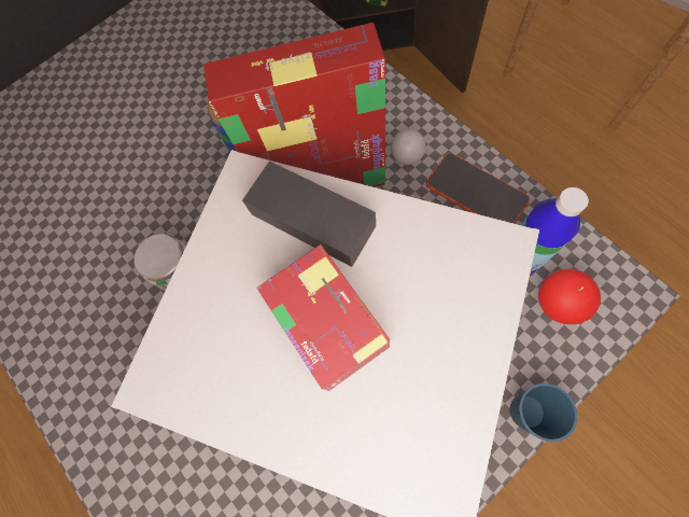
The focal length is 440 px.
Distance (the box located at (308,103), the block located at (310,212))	14 centimeters
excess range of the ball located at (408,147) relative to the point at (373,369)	25 centimeters
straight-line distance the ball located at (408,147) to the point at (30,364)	68 centimeters
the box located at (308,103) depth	50 centimeters
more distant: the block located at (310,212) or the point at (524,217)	The point at (524,217)
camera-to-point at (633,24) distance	153 centimeters
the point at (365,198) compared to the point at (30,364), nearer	The point at (365,198)
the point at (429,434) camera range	41 centimeters
